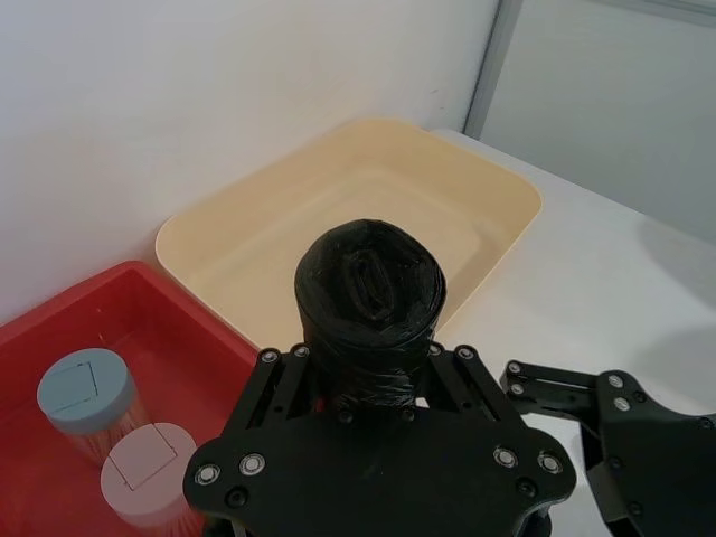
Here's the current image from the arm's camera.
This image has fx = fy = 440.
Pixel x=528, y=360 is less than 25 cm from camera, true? no
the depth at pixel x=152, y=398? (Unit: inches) The camera is 13.9 in from pixel x=152, y=398.
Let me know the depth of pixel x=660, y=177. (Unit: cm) Pixel x=660, y=177 sits about 74.0 cm away.
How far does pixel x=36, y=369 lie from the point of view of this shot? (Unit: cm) The depth is 33.0 cm.
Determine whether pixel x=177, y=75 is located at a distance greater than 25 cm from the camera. yes
